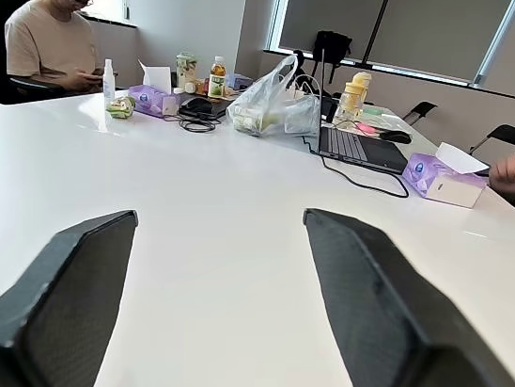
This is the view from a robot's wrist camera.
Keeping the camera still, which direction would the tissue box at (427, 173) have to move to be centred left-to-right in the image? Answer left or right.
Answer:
left
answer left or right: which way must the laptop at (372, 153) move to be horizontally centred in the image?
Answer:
left
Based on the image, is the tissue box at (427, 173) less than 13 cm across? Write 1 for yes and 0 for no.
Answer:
1
